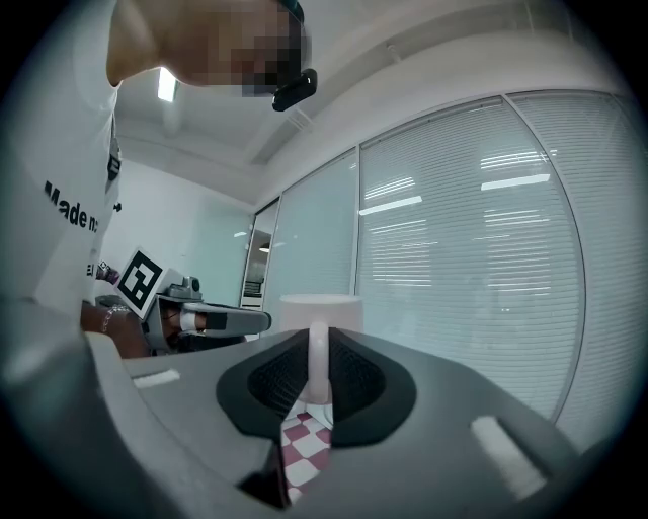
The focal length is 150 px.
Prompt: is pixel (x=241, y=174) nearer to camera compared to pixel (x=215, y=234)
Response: no

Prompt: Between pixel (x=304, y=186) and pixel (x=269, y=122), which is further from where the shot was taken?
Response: pixel (x=269, y=122)

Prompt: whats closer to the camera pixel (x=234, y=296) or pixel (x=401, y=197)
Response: pixel (x=401, y=197)

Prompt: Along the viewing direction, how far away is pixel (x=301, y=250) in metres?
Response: 1.48 m

